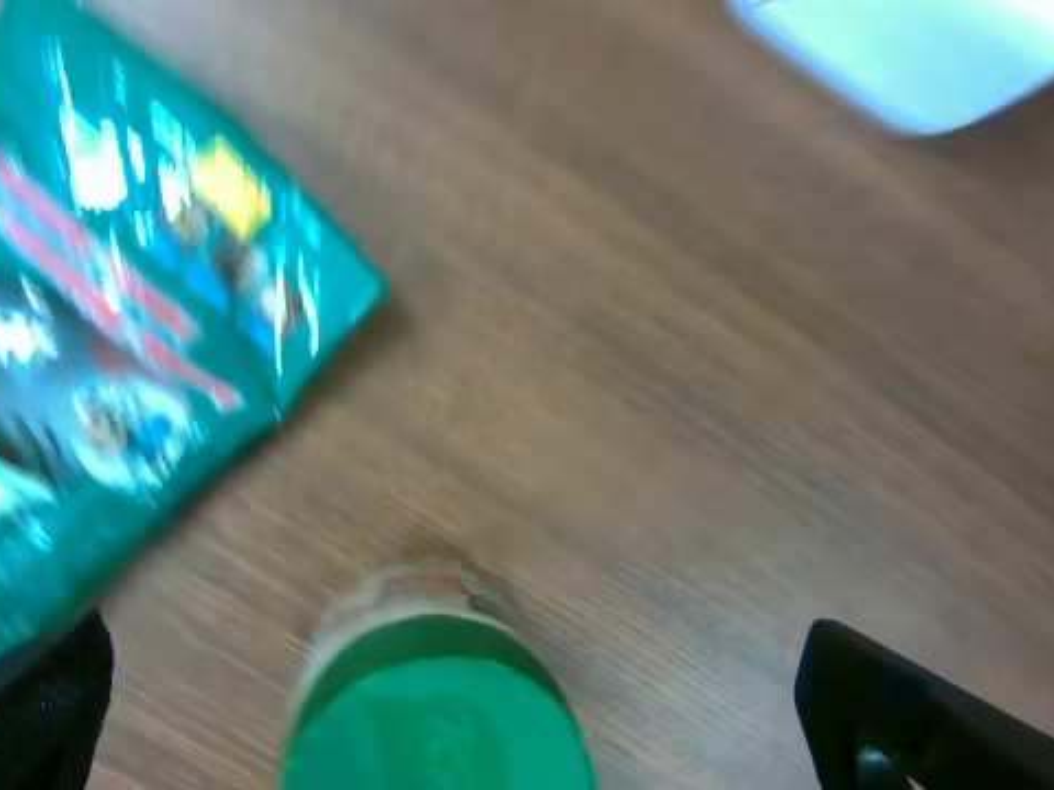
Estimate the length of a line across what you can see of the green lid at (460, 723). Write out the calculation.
Actual span ~ 5.5 cm
Edge pixels: (301, 723), (576, 723)
Span in pixels = 576 - 301 = 275 px
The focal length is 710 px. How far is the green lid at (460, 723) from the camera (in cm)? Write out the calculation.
Distance = focal length * actual span / span in pixels = 710 * 5.5 / 275 = 14.2 cm
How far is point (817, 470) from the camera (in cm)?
24.1
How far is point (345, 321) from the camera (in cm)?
20.2
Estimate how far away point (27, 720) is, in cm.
7.7
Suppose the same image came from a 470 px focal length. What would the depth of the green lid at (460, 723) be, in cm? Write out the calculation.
Distance = focal length * actual span / span in pixels = 470 * 5.5 / 275 = 9.4 cm
